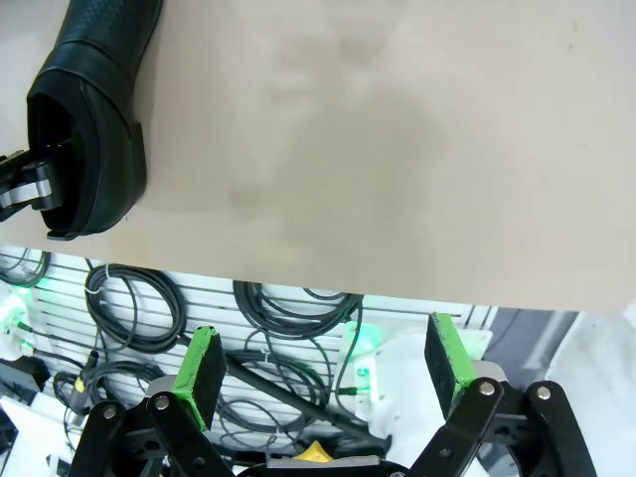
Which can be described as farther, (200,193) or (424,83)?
(200,193)

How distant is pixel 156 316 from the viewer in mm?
541

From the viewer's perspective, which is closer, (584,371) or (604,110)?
(604,110)

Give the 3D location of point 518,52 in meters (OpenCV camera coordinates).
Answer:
(0.160, -0.157, 0.227)

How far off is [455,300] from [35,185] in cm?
36.9

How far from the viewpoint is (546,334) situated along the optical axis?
1496 millimetres

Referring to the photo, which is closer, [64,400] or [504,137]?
[504,137]

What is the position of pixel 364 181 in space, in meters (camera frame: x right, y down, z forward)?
(0.036, -0.054, 0.285)

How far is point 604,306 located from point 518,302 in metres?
0.141

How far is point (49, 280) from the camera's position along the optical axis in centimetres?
51.9

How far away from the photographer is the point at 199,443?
77mm

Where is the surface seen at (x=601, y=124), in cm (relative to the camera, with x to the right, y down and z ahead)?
(26.2, -11.5, 24.5)

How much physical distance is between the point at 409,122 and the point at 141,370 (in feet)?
1.957

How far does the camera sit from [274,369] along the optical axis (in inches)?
22.64

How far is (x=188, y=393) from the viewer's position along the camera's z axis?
3.80 inches

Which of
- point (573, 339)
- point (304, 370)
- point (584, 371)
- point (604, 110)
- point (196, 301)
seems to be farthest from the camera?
point (573, 339)

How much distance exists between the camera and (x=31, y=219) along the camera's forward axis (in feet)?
1.011

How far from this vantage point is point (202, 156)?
0.279 metres

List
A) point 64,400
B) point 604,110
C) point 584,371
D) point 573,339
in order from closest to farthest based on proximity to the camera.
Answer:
point 604,110 < point 64,400 < point 584,371 < point 573,339

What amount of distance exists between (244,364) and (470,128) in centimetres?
49.1

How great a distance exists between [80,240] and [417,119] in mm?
343

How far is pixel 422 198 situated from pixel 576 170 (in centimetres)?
15.7

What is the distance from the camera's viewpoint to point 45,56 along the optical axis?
0.229 m
